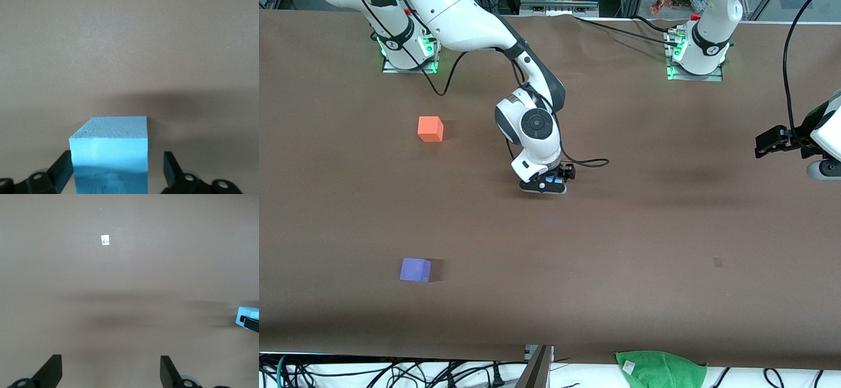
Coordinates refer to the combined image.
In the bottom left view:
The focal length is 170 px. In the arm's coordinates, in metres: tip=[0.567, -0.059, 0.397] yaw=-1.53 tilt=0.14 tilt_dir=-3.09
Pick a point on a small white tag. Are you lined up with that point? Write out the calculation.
Small white tag: pixel (105, 240)
Going straight down, the gripper lands at: (118, 286)
Gap right in the image: about -0.037 m
Gap up in the image: about 0.148 m
Image right, in the arm's axes = (cos(yaw), sin(yaw)) = (cos(-1.53), sin(-1.53)) = (0.041, -0.999)
Image up, in the arm's axes = (-sin(yaw), cos(yaw)) = (0.999, 0.041)
Move = gap right * image right + gap up * image up = -0.037 * (0.041, -0.999) + 0.148 * (0.999, 0.041) = (0.146, 0.043) m
Goal = tip + move = (0.567, -0.059) + (0.146, 0.043) = (0.713, -0.016) m
Length of the move = sqrt(0.146^2 + 0.043^2) = 0.152 m
Lined up (within 0.02 m)? 0.152 >= 0.02, so no
